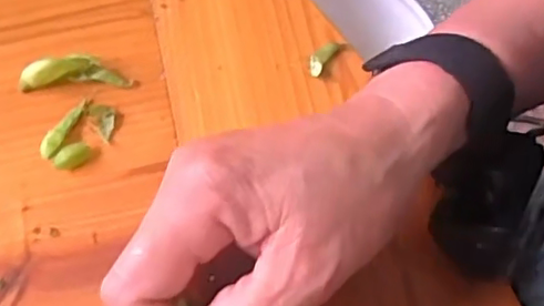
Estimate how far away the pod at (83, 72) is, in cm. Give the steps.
Edge pixels: (19, 86), (134, 81)
Real span: about 5.7 cm
Apparent span = sqrt((134 - 19)^2 + (86 - 81)^2) = 115 px
Focal length: about 660 px
Depth = focal length * real span / apparent span = 660 * 5.7 / 115 = 32.7 cm
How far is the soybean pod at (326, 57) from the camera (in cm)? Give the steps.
Edge pixels: (338, 42), (311, 76)
Real span: about 2.3 cm
Apparent span = sqrt((338 - 311)^2 + (76 - 42)^2) = 43 px
Depth = focal length * real span / apparent span = 660 * 2.3 / 43 = 35.3 cm
